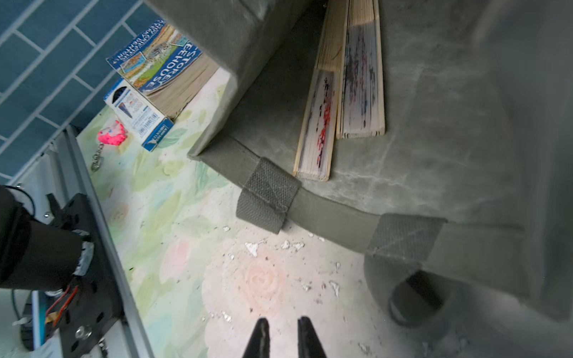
Can you tell how far the tote at (x=445, y=125) is from the camera?
A. 36.0 cm B. 17.7 cm C. 8.7 cm D. 4.3 cm
B
Please identify which of the surface at (x=226, y=214) and the surface at (x=336, y=342) is nearest the camera.
A. the surface at (x=226, y=214) B. the surface at (x=336, y=342)
B
Where along the depth axis is the surface at (x=191, y=259), counting from the camera?
A. 32.1 cm B. 15.8 cm C. 22.5 cm
C
How far is the surface at (x=237, y=328) from me, looking through this camera?
A. 18.4 cm B. 64.9 cm C. 34.5 cm
A
